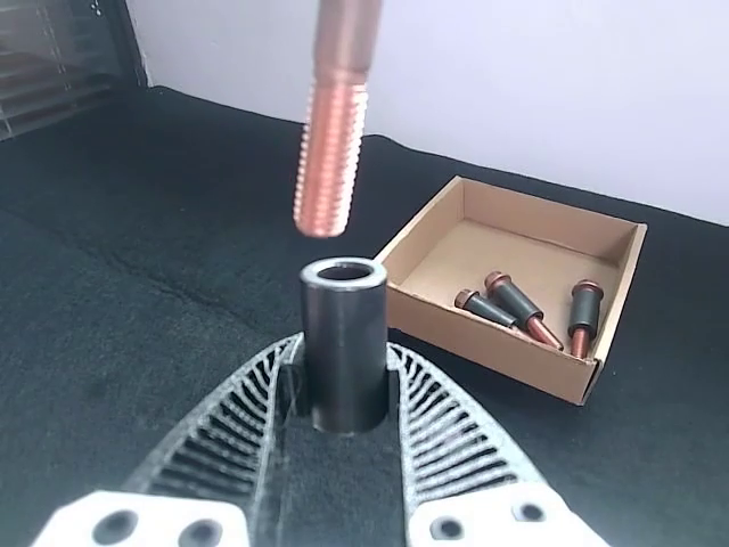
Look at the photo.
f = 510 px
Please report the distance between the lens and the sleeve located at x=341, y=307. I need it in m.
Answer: 0.11 meters
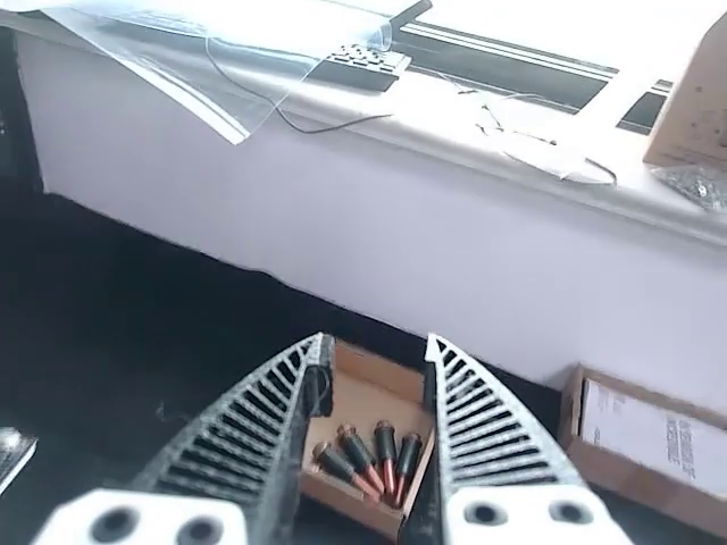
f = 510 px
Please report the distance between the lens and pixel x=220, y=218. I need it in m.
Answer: 0.71 meters
